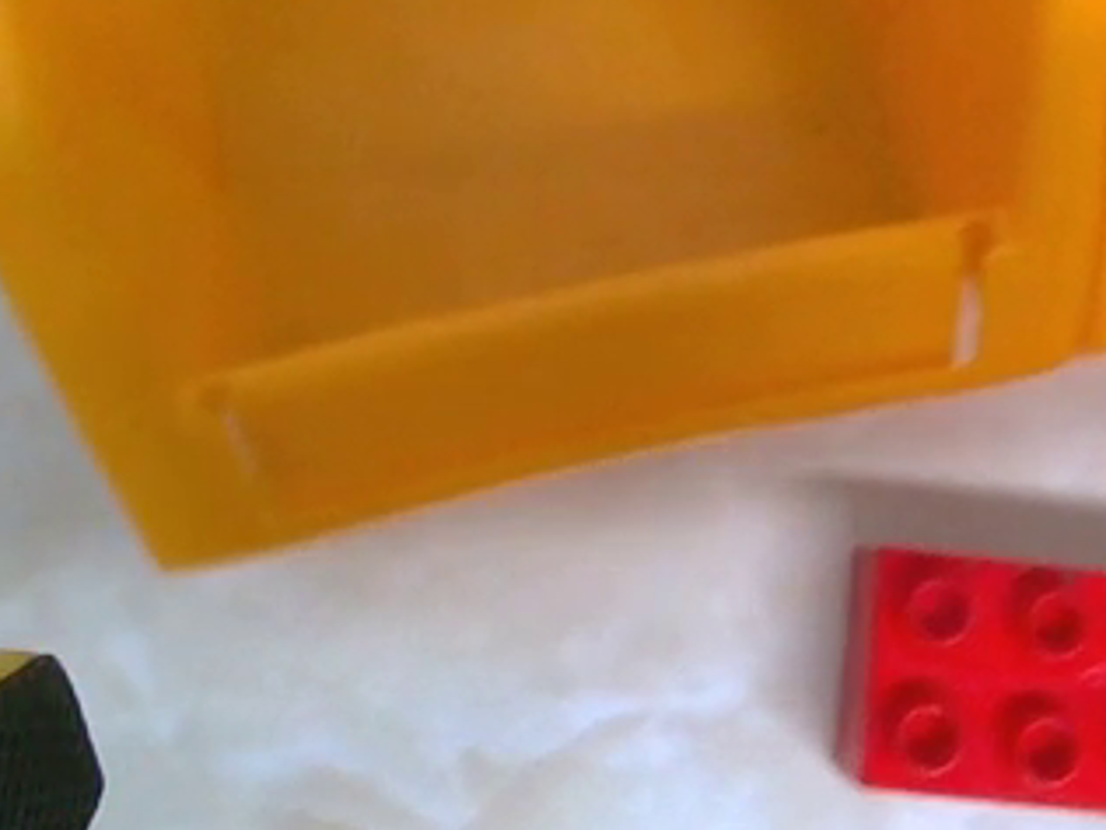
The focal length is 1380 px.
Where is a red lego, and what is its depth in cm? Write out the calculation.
Location: (1027, 684)
Edge pixels: (1074, 804), (1098, 571)
Span in the image = sqrt((1098 - 1074)^2 + (804 - 571)^2) = 234 px
Actual span ≈ 3.0 cm
Distance = focal length * actual span / span in the image = 1380 * 3.0 / 234 = 17.7 cm
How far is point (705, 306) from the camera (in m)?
0.166
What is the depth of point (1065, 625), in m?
0.186
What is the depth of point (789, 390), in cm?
17.6
